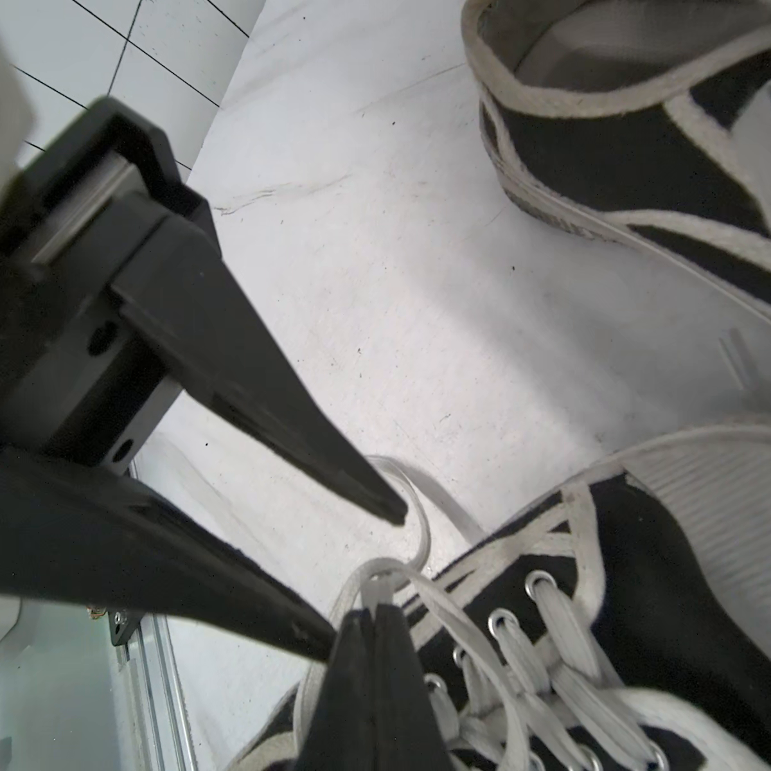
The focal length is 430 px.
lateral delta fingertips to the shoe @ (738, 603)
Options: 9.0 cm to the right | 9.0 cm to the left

9.0 cm to the right

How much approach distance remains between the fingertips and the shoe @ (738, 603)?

1.1 cm.

